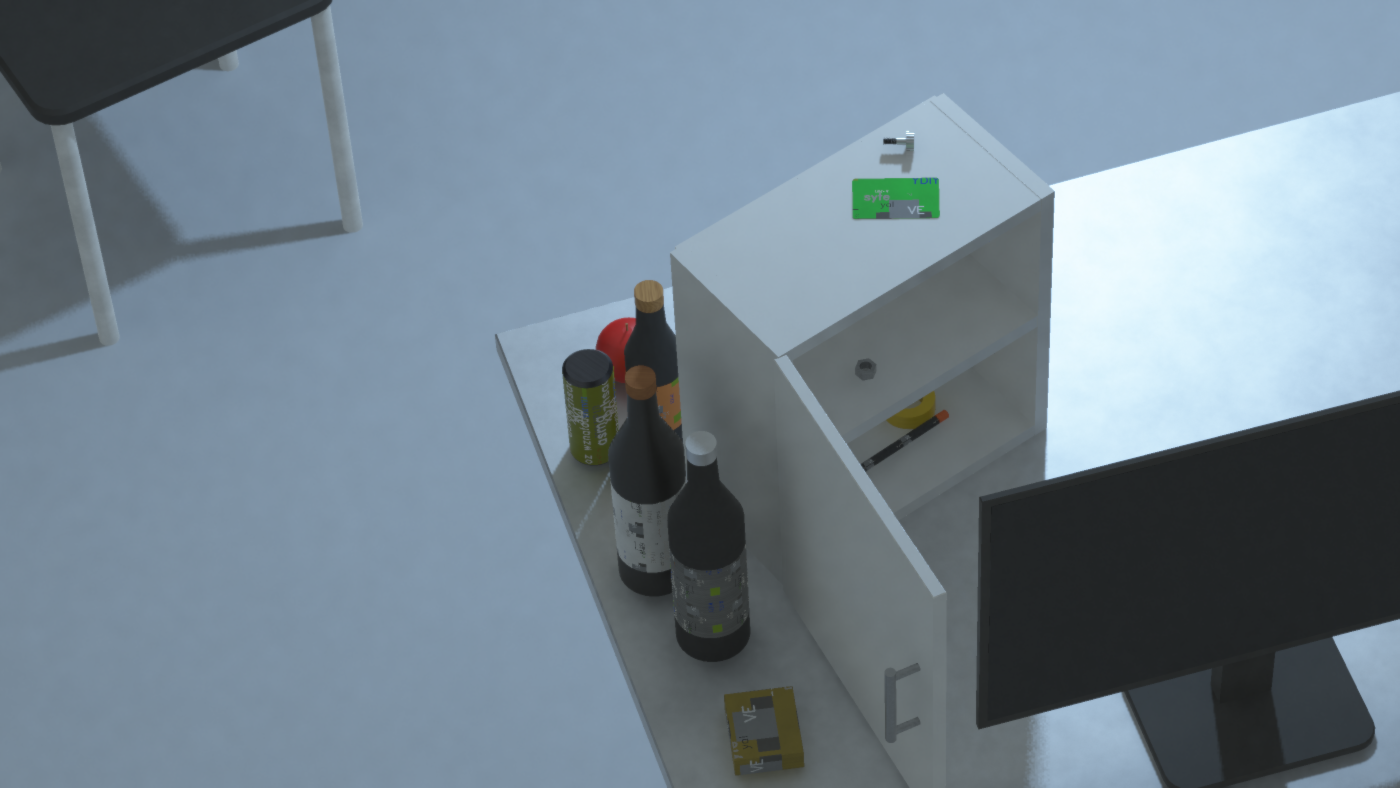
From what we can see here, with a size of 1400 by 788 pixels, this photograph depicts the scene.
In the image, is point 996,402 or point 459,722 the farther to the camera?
point 459,722

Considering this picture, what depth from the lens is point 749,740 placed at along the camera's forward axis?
416.8 centimetres

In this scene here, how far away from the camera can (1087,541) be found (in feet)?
12.838

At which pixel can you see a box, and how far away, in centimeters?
(764,730), 417.5 centimeters

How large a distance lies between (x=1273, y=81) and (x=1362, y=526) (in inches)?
82.13

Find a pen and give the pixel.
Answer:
(905, 440)

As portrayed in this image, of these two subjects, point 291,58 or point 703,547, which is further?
point 291,58

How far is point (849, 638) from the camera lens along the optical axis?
4.155 m

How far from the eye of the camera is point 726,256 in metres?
4.131

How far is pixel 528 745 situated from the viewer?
5.319 m

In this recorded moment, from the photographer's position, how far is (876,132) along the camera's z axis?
13.883 ft

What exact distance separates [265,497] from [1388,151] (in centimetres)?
167.2

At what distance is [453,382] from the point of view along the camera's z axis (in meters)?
5.715

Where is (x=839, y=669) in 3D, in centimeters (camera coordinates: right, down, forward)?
(14.0, 27.6, 423.1)

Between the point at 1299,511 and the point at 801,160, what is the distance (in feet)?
6.804

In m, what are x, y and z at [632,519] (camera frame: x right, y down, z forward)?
(-0.068, 0.126, 4.233)

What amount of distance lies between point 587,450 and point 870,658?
0.460 m

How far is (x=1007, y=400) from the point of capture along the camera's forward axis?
4451mm

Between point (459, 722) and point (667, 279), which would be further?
point (667, 279)
